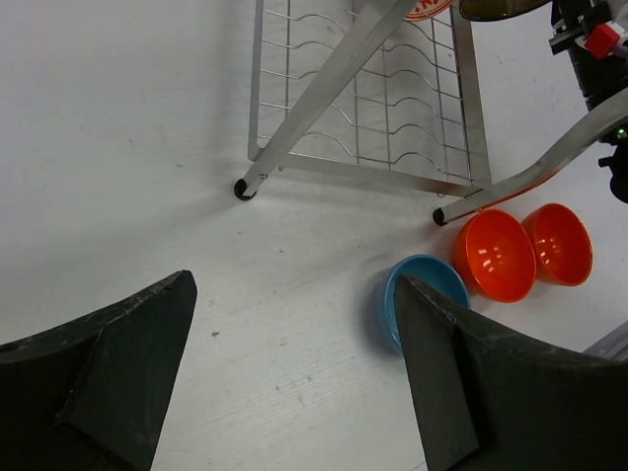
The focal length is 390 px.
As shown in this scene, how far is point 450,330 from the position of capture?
9.0 cm

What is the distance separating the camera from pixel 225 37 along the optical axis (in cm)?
44.1

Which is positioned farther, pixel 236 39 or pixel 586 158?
pixel 586 158

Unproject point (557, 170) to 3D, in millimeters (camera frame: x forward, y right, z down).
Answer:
(345, 216, -58)

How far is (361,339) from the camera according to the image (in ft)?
1.379

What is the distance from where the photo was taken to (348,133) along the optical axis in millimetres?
476

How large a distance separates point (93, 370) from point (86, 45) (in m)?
0.405

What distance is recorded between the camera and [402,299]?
134 millimetres

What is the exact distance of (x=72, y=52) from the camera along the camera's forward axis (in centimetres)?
36.8

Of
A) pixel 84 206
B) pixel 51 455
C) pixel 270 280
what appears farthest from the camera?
pixel 270 280

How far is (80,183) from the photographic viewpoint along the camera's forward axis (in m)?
0.343

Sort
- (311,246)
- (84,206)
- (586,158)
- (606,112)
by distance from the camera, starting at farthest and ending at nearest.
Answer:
(586,158) > (311,246) > (84,206) > (606,112)

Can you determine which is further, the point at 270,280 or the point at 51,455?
the point at 270,280

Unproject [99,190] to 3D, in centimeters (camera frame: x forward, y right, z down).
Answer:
(34.8, -19.6, -4.1)

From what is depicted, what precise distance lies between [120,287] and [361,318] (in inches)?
9.62

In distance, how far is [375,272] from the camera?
1.471 ft

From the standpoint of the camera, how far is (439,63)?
58.1 cm

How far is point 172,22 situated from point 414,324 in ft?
1.434

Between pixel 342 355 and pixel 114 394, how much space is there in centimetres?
33.8

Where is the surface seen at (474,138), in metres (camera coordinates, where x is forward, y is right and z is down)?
(0.480, 0.198, -0.119)

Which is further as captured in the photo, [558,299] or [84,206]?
[558,299]

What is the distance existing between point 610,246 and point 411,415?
0.480 metres

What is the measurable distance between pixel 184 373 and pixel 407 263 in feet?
0.819
